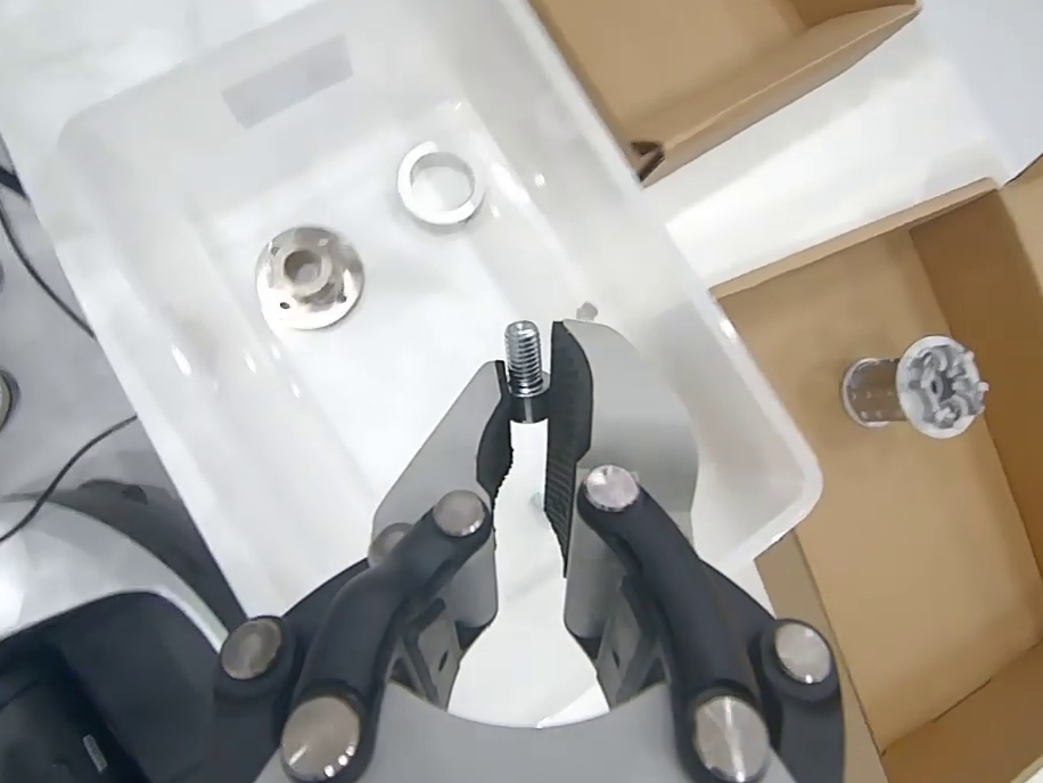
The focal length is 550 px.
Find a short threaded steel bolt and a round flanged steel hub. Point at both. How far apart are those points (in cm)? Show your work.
Short threaded steel bolt: pixel (522, 359), depth ≈ 11.5 cm
Round flanged steel hub: pixel (311, 280), depth ≈ 29.8 cm
Gap across the image ≈ 12.8 cm
Depth gap = 29.8 - 11.5 = 18.3 cm
Distance = sqrt(gap across the image^2 + depth gap^2) = sqrt(12.8^2 + 18.3^2) = 22.3 cm
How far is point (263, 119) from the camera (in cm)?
28.3
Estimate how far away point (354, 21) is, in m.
0.244
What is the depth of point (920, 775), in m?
0.295
